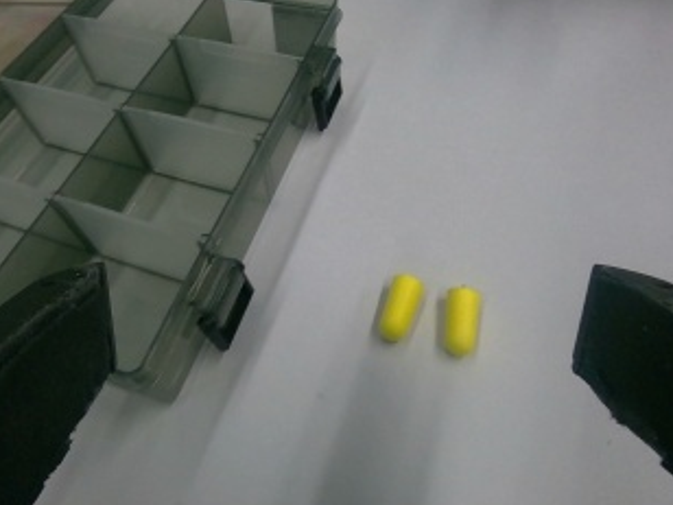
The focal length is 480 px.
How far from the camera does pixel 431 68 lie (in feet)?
0.870

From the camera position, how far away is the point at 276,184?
0.215 metres

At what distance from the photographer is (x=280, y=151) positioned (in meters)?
0.208

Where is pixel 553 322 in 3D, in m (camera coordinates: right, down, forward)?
(0.085, 0.028, 0.193)

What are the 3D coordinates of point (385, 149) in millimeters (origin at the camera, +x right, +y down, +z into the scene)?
(24, -51, 235)

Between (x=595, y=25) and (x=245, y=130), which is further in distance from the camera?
(x=595, y=25)

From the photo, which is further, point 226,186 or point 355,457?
point 226,186

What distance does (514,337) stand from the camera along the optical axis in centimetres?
18.9

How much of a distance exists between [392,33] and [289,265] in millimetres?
164

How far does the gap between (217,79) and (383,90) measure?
0.088 metres

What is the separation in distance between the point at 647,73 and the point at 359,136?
161mm

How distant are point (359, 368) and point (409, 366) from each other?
0.75 inches

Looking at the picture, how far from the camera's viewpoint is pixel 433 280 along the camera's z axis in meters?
0.201

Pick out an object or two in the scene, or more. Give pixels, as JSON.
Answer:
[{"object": "grey see-through compartment box", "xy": [112, 173]}]

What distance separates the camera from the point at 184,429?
0.169 meters

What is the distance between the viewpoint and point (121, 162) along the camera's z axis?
20.1cm

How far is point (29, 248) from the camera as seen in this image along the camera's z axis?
16.2 cm

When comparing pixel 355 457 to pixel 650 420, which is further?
pixel 355 457
